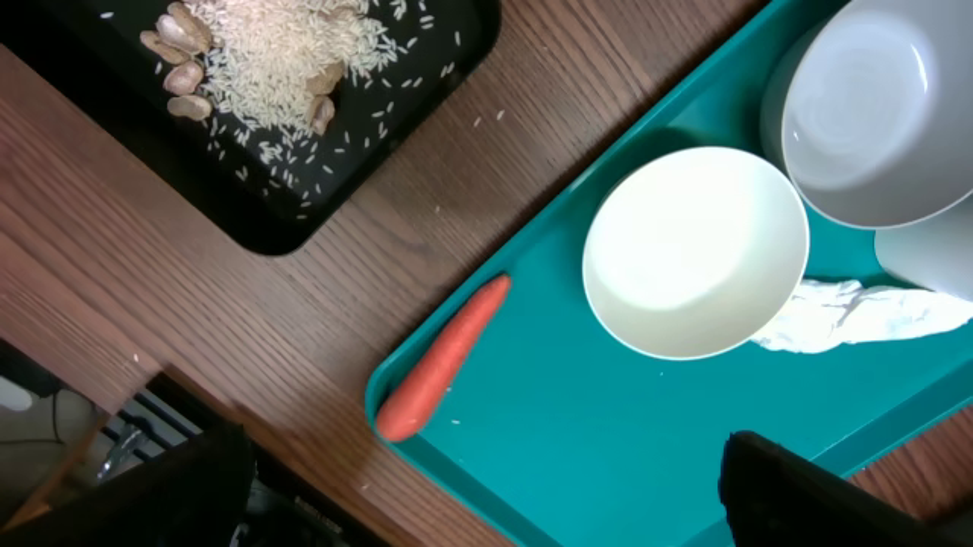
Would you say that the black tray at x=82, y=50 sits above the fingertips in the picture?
yes

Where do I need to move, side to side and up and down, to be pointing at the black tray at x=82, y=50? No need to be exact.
0.22 meters to the left and 0.06 meters up

